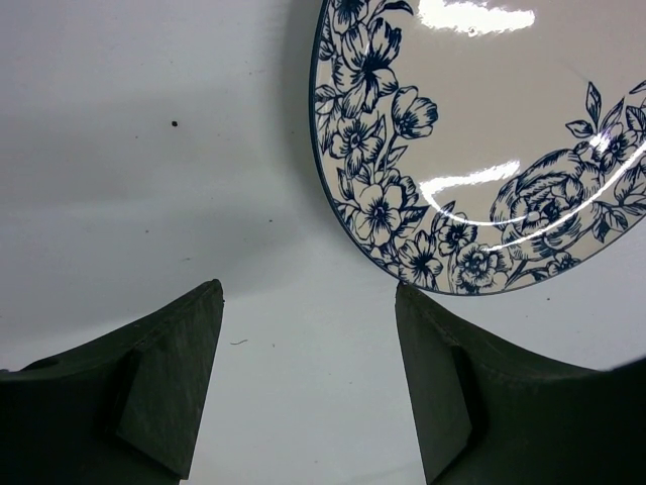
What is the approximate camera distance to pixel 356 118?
0.555 feet

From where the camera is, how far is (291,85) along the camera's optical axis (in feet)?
0.550

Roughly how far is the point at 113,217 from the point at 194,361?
96 mm

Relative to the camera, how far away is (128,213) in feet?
0.585

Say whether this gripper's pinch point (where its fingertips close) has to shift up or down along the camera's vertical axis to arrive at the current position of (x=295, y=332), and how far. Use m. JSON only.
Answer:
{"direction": "down", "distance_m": 0.035}

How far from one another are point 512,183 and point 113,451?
206 mm

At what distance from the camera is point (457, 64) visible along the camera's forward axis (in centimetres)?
17.3

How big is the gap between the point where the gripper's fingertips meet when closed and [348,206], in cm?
4.9

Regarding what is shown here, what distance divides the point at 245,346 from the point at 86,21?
172 millimetres

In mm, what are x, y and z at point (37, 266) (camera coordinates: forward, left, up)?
(181, 133, -11)

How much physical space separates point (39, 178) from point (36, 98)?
32 millimetres

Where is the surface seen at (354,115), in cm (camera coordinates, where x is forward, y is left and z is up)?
(16.8, -1.2, 5.4)

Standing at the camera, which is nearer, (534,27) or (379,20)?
(379,20)

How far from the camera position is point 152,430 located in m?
0.088

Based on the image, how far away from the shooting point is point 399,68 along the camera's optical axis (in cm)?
16.6

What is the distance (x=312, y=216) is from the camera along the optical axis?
0.660 feet

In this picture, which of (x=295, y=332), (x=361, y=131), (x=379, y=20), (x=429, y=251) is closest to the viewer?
(x=379, y=20)

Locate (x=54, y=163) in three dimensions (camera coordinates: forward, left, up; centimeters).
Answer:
(16.1, 11.2, 3.3)

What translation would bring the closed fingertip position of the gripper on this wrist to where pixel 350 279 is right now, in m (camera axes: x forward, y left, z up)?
(0.077, -0.020, -0.002)

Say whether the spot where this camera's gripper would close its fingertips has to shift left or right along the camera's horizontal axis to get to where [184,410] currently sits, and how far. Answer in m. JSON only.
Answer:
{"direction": "left", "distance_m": 0.033}

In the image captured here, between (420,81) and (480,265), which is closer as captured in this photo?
(420,81)

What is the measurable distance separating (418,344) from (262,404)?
0.177 meters

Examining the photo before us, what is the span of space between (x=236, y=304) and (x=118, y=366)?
0.471ft

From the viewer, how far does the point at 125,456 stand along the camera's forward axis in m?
0.077

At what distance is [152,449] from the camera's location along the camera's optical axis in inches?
3.48

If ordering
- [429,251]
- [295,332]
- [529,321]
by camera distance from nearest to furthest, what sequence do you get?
[429,251] → [295,332] → [529,321]

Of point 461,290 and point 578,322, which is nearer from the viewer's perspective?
point 461,290
